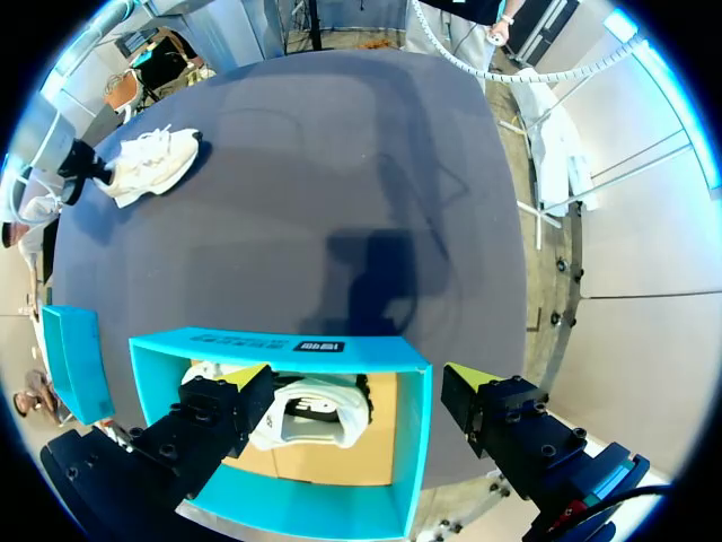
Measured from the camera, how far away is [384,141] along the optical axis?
0.36 meters

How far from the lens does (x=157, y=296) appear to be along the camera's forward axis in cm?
33.9

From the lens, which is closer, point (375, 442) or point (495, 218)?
point (375, 442)

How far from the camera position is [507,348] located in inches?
13.38

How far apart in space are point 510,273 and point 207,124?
680 mm

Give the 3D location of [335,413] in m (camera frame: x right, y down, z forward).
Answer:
(-0.031, 0.182, 0.278)

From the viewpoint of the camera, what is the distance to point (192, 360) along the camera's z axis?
0.33m

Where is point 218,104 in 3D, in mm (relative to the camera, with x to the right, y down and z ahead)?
(-326, -397, 372)

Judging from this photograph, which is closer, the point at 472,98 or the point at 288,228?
the point at 288,228

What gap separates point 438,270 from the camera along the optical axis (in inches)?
13.70

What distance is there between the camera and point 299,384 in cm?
25.4

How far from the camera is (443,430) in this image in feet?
1.07

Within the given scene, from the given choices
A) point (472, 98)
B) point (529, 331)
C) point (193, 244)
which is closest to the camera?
point (193, 244)

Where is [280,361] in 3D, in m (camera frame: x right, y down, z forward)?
(-0.074, 0.080, 0.205)

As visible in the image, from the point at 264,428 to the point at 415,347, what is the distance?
0.24m

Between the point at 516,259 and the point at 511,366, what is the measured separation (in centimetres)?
18.9

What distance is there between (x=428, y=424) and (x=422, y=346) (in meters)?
0.15

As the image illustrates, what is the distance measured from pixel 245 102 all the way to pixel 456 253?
52.5 cm

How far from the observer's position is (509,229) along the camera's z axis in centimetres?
35.6

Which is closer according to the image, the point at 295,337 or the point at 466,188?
the point at 295,337

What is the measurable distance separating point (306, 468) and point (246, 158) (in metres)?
0.56

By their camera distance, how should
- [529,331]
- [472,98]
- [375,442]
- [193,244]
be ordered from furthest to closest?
[529,331] > [472,98] > [193,244] > [375,442]

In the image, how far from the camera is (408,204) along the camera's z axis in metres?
0.35
